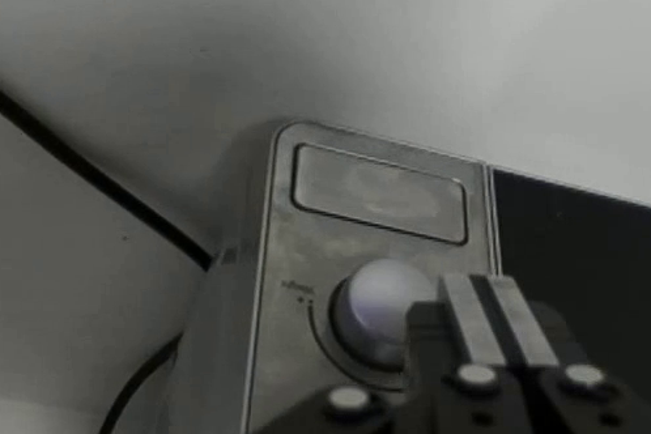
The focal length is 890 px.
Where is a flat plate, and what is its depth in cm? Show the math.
Pixel: (382, 194)
Opposite edges: (293, 173), (466, 217)
Span in the image = √((466 − 293)² + (217 − 173)²) = 179 px
Physical span ≈ 6.0 cm
Depth = focal length × physical span ÷ span in the image = 890 × 6.0 ÷ 179 = 29.8 cm
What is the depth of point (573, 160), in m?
0.329
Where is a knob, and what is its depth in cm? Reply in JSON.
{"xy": [379, 313], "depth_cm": 25.1}
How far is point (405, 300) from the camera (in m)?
0.255
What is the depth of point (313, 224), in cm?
27.6
